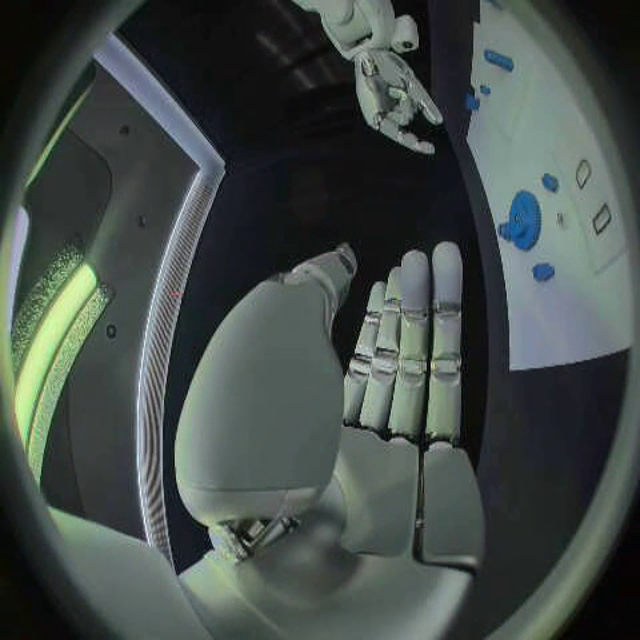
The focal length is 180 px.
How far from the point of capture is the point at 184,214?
1.123 metres
